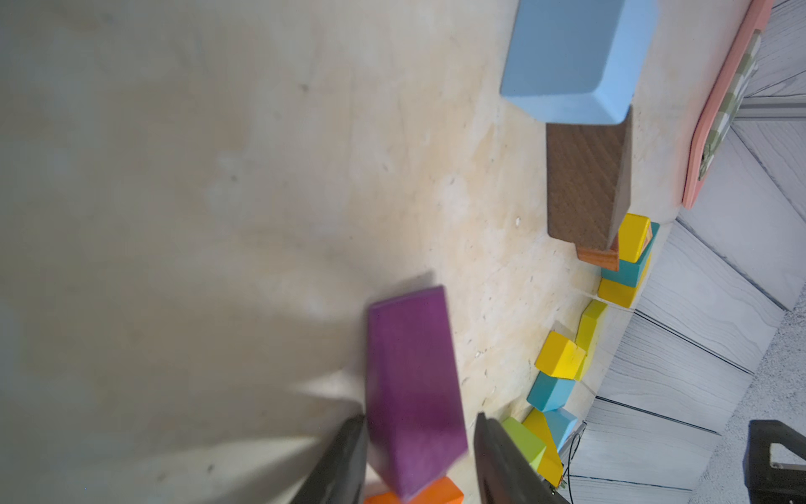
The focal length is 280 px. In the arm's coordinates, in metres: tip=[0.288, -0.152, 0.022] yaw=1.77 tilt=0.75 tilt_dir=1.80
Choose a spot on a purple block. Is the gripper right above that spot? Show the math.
Purple block: at (415, 418)
Where the gripper would land: (413, 427)
Offset right in the picture ≈ -0.004 m
Offset up in the picture ≈ 0.011 m
Picture right, in the arm's axes = (cos(yaw), sin(yaw)) = (cos(1.77), sin(1.77)) = (-0.198, 0.980)
Picture up, in the arm's axes = (-sin(yaw), cos(yaw)) = (-0.980, -0.198)
Move = offset right · picture right + offset up · picture up = -0.004 · (-0.198, 0.980) + 0.011 · (-0.980, -0.198) = (-0.010, -0.006) m
New position = tip + move = (0.288, -0.152) + (-0.010, -0.006) = (0.278, -0.158) m
Length of the move = √((-0.010)² + (-0.006)²) = 0.012 m
Lined up (within 0.02 m)? 0.012 < 0.02, so yes
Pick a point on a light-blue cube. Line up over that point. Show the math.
Light-blue cube: at (580, 43)
Where the gripper would land: (413, 427)
Offset right in the picture ≈ 0.052 m
Offset up in the picture ≈ 0.105 m
Picture right, in the arm's axes = (cos(yaw), sin(yaw)) = (cos(1.77), sin(1.77)) = (-0.198, 0.980)
Picture up, in the arm's axes = (-sin(yaw), cos(yaw)) = (-0.980, -0.198)
Move = offset right · picture right + offset up · picture up = 0.052 · (-0.198, 0.980) + 0.105 · (-0.980, -0.198) = (-0.113, 0.030) m
New position = tip + move = (0.288, -0.152) + (-0.113, 0.030) = (0.175, -0.122) m
Length of the move = √((-0.113)² + 0.030²) = 0.117 m
Lined up already (within 0.02 m)? 0.117 ≥ 0.02, so no
